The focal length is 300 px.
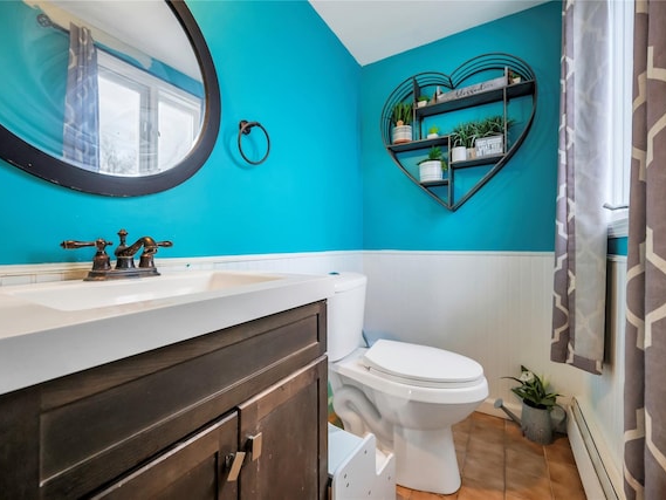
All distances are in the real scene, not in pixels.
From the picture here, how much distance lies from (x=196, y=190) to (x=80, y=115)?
1.13 ft

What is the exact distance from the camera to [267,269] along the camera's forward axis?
4.20 feet

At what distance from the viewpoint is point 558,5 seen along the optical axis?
1.61 m

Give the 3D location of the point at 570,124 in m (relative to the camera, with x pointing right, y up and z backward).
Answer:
(0.95, 0.50, -1.25)

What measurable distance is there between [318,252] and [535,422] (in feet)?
4.33

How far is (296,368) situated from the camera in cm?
67

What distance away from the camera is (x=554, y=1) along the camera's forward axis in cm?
161

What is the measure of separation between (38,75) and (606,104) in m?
1.71

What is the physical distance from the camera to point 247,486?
0.53 metres

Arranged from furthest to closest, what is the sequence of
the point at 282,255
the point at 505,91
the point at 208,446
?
the point at 505,91, the point at 282,255, the point at 208,446

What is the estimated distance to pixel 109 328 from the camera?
1.11 ft

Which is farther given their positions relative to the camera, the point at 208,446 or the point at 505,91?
the point at 505,91

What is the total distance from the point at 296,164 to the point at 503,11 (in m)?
1.42

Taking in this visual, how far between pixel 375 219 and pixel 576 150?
1129 mm

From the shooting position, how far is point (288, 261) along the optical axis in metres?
1.40

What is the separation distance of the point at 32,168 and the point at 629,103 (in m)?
1.76

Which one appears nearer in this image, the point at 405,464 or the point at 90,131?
the point at 90,131

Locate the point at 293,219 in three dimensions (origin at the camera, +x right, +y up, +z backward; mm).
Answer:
(-194, 146, -1461)

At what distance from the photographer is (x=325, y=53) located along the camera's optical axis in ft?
5.74

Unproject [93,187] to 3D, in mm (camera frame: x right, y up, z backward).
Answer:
(-604, 156, -751)

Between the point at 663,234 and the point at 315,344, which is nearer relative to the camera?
the point at 663,234

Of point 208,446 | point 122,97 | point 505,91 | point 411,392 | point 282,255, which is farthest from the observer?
point 505,91

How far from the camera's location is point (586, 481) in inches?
45.3
